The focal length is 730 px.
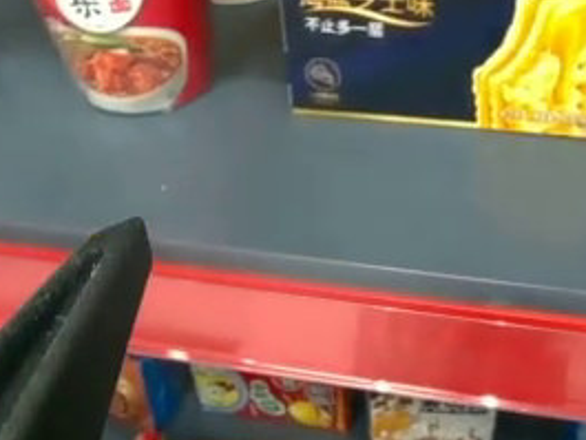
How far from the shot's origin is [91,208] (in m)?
0.299

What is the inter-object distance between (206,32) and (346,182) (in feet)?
0.345

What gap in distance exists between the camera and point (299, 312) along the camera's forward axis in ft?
0.857

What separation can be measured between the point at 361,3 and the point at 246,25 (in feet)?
0.402

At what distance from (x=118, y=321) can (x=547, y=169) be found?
23.0cm

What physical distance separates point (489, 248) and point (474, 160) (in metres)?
0.056

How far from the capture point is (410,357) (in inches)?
10.00

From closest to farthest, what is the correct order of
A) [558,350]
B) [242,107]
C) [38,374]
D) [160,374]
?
1. [38,374]
2. [558,350]
3. [242,107]
4. [160,374]

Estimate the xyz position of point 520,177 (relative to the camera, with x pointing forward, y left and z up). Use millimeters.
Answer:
(295, -94, 17)

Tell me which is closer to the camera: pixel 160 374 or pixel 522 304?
pixel 522 304

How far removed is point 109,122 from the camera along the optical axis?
0.346 metres

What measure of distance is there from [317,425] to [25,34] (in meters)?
0.404

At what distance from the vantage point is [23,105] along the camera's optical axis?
0.364m

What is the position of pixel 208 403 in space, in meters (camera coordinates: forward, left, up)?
(0.682, 0.078, -0.174)

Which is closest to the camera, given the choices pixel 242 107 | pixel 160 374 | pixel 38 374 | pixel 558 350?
pixel 38 374

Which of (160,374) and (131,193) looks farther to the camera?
(160,374)

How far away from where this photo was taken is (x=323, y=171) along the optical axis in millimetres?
306

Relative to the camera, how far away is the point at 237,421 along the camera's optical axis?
2.215 feet

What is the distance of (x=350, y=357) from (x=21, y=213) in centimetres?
14.3

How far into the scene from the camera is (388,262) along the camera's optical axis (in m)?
0.260

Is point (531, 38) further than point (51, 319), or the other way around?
point (531, 38)

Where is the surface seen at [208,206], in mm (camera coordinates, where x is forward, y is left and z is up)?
(293, 32, 4)

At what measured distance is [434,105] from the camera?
0.321 metres
